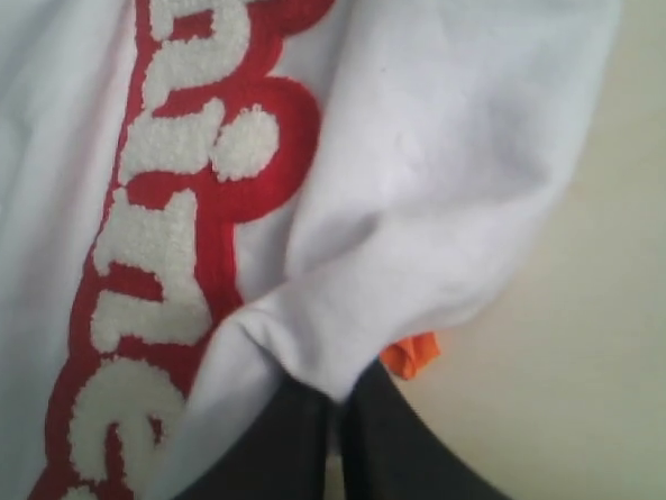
point (113, 94) to point (657, 315) dist (inches)	7
larger camera distance point (420, 8) or point (113, 94)	point (113, 94)
true distance point (420, 8) to point (238, 190) (inches)	3
depth at point (375, 165) (inches)	5
point (528, 153) observed depth (inches)	5
point (466, 307) camera distance (inches)	5
camera depth of point (657, 315) (inches)	5
point (238, 190) camera distance (inches)	6
